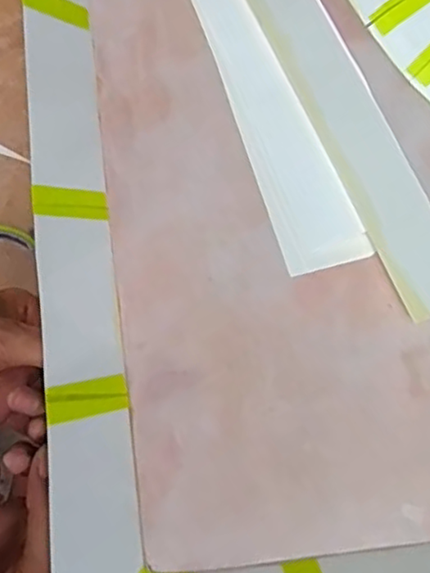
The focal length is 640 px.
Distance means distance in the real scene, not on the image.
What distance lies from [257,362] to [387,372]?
0.232ft

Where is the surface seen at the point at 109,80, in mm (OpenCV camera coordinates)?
(-67, -131, 392)

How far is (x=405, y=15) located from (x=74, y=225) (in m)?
0.255

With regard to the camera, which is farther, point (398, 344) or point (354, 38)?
point (354, 38)

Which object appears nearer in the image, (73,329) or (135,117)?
(73,329)

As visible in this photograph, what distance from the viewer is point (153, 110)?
15.38 inches

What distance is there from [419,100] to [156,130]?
171 millimetres

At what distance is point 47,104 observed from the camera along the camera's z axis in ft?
1.211

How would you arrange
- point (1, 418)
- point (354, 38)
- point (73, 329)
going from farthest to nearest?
point (354, 38), point (1, 418), point (73, 329)

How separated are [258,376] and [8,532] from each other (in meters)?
0.160

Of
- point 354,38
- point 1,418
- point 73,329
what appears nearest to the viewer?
point 73,329

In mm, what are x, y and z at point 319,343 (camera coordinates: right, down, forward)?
(57, 30, 362)

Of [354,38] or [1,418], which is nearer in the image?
[1,418]

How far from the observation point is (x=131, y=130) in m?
0.386

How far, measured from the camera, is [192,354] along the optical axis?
1.170ft

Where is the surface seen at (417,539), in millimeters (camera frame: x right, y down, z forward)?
(101, 125, 344)

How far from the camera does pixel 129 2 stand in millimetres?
410

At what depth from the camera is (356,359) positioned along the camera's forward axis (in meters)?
0.361

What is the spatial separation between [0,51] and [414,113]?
0.355 metres

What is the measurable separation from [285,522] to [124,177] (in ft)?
0.680

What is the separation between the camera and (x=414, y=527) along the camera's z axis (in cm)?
34.5

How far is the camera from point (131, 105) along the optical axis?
0.390 metres

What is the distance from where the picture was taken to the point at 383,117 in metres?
0.398
